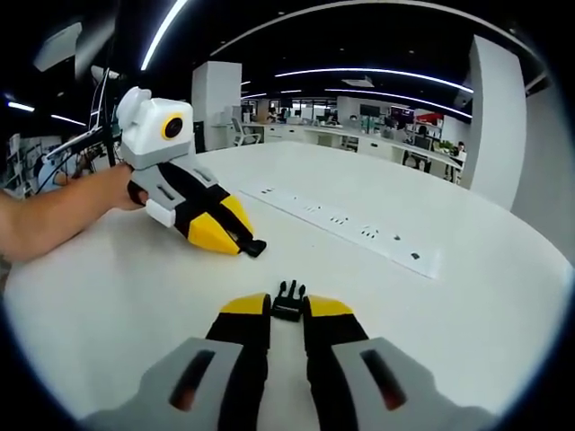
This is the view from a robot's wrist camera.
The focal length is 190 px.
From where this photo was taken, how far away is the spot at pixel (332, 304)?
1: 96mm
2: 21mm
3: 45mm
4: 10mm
1
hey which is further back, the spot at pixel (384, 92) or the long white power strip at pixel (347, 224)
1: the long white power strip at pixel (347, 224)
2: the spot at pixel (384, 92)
2
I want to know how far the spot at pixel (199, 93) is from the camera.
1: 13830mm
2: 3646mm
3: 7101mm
2
